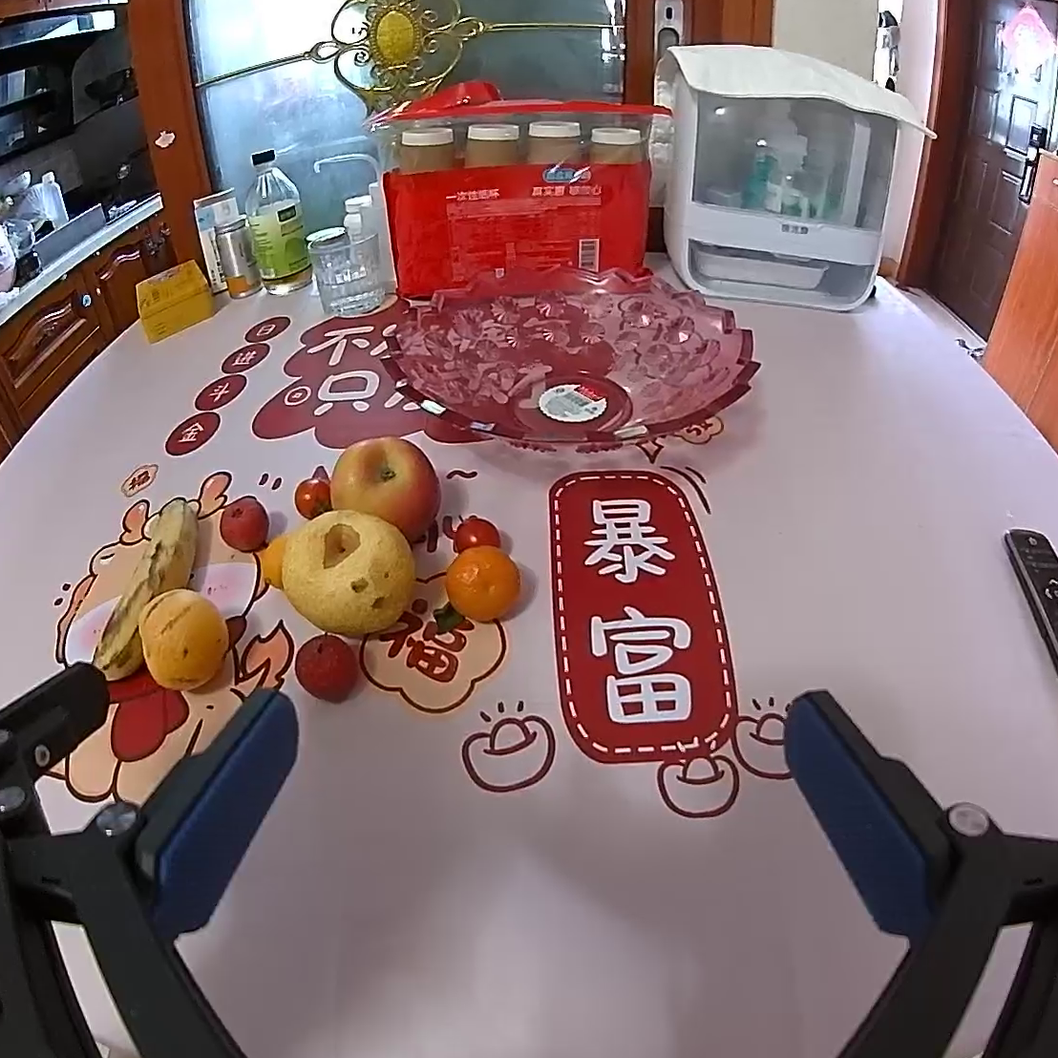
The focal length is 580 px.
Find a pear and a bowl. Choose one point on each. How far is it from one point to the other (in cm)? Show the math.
Pear: pixel (348, 572), depth ≈ 27.8 cm
Bowl: pixel (572, 365), depth ≈ 50.8 cm
Gap across the image ≈ 20.7 cm
Depth gap = 50.8 − 27.8 = 23.0 cm
Straight-line distance = √(gap across the image² + depth gap²) = √(20.7² + 23.0²) = 30.9 cm
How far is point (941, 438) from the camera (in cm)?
44.0
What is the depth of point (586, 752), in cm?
26.5
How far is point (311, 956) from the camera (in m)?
0.19
